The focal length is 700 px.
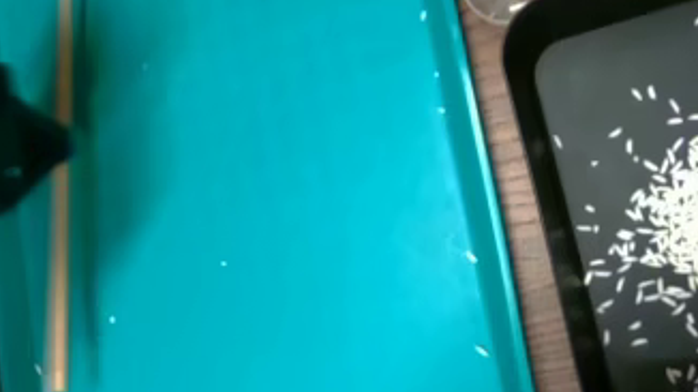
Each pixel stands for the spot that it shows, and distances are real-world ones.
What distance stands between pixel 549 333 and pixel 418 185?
8.9 cm

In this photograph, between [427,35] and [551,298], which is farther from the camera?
[427,35]

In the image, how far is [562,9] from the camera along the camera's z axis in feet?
0.973

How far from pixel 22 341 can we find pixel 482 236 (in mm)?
280

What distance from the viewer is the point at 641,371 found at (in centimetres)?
30.3

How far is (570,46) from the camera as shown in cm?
31.8

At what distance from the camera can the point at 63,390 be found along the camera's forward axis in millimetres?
398

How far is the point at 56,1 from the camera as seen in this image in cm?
41.8

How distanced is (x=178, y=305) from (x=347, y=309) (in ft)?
0.322

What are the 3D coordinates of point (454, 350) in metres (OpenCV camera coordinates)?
(0.049, 0.072, 0.328)

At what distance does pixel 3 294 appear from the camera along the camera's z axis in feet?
1.338

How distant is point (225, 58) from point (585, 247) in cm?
20.6

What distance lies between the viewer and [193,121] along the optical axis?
38.0 cm

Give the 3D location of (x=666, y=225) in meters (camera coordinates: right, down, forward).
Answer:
(0.133, 0.013, 0.302)

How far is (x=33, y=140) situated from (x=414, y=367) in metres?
0.220

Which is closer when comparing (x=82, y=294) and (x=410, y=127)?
(x=410, y=127)

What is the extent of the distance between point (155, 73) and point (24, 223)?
12.7 cm

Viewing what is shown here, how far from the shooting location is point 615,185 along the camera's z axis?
0.310 metres

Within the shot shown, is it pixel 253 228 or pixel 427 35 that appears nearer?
pixel 427 35

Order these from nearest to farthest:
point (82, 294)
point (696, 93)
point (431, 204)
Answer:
point (696, 93)
point (431, 204)
point (82, 294)

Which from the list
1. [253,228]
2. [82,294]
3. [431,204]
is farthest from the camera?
[82,294]

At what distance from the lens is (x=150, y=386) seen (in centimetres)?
38.1

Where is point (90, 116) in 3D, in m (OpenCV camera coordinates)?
(-0.154, -0.047, 0.404)
